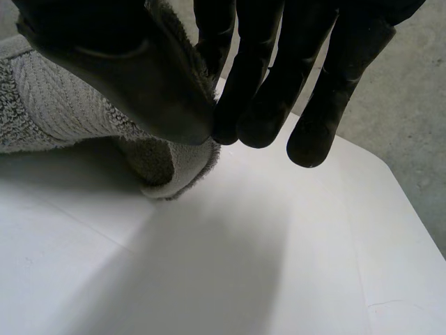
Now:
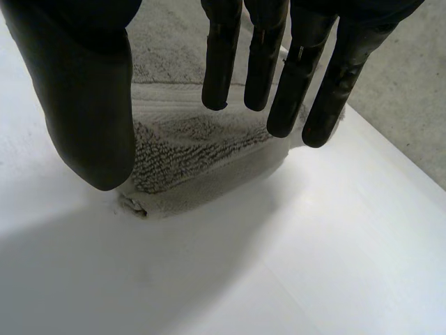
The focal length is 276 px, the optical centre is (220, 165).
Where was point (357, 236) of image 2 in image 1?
[225, 193]
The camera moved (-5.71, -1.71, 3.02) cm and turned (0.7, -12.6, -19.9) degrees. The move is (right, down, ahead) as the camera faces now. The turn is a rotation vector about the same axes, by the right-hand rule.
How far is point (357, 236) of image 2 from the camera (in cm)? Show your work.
Match in image 1: (225, 193)
Lens distortion: small
With the camera's turn undone = (225, 193) rotated by (-0.7, 12.6, 19.9) degrees = (275, 208)
Disparity in x = 275 - 357 = -82 px
Pixels from centre = 275 - 220 = 55 px
Depth = (focal length × move right - pixels from centre × move ahead) / disparity = (276 × (-5.71) - 55 × 3.02) / (-82) = (-1575.96 - 166.1) / (-82) = -1742.06 / (-82) = 21.2 cm
